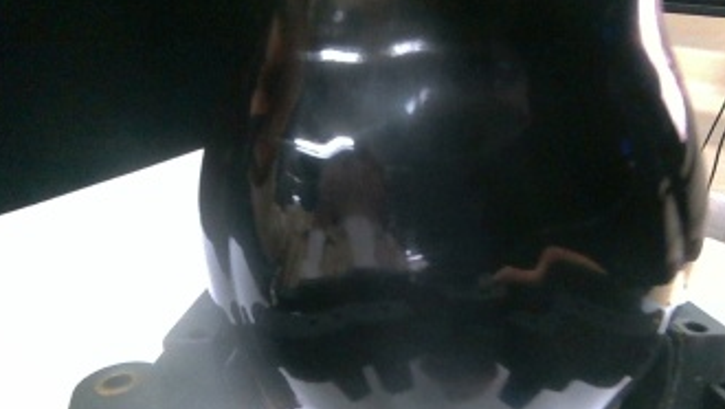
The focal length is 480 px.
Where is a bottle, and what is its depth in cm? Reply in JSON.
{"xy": [455, 188], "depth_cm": 5.3}
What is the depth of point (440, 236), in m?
0.055
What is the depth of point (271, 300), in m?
0.063
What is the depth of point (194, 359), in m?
0.071
